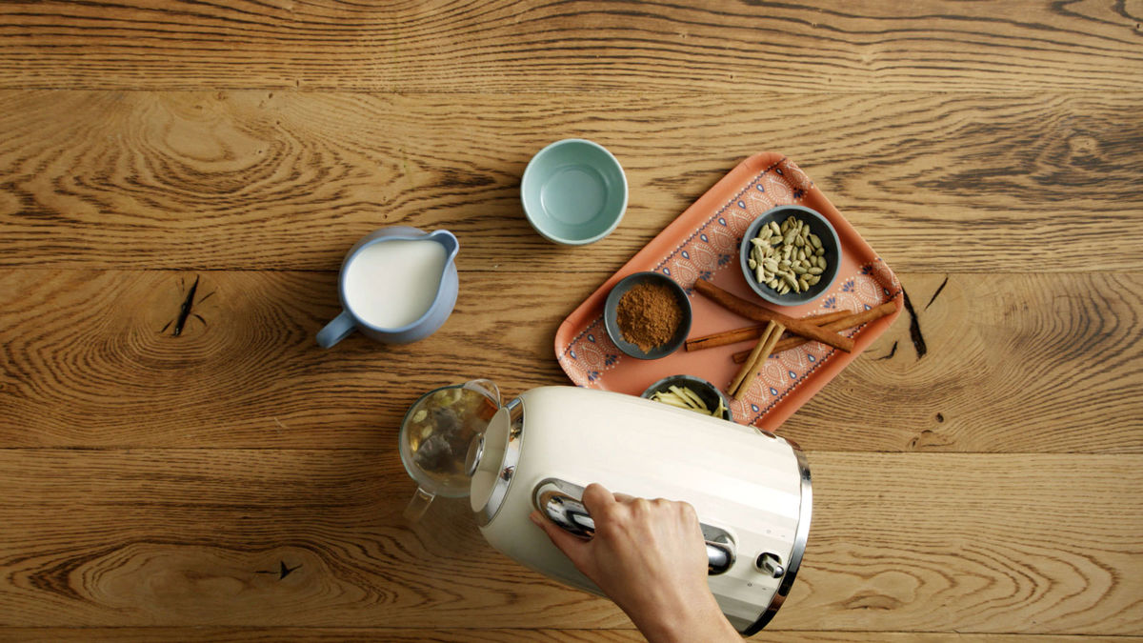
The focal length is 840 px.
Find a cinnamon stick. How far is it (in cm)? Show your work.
Position in the image: (772, 316)
Opposite edges: (695, 286), (852, 348)
Span in the image = sqrt((852 - 695)^2 + (348 - 286)^2) = 169 px
True span ≈ 14.7 cm
Depth = focal length * true span / span in the image = 840 * 14.7 / 169 = 73.1 cm
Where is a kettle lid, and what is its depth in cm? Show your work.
Position in the image: (495, 461)
Opposite edges: (476, 523), (513, 399)
Span in the image = sqrt((513 - 476)^2 + (523 - 399)^2) = 129 px
True span ≈ 8.4 cm
Depth = focal length * true span / span in the image = 840 * 8.4 / 129 = 54.7 cm
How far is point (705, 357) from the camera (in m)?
0.74
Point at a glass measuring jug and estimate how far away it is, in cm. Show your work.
Position in the image: (444, 439)
Opposite edges: (408, 518), (471, 380)
Span in the image = sqrt((471 - 408)^2 + (518 - 380)^2) = 152 px
True span ≈ 12.4 cm
Depth = focal length * true span / span in the image = 840 * 12.4 / 152 = 68.5 cm
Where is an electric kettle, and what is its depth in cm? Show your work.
Position in the image: (646, 466)
Opposite edges: (402, 428), (807, 528)
Span in the image = sqrt((807 - 402)^2 + (528 - 428)^2) = 417 px
True span ≈ 26.5 cm
Depth = focal length * true span / span in the image = 840 * 26.5 / 417 = 53.4 cm
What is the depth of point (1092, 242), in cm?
75.6
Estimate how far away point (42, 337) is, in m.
0.72
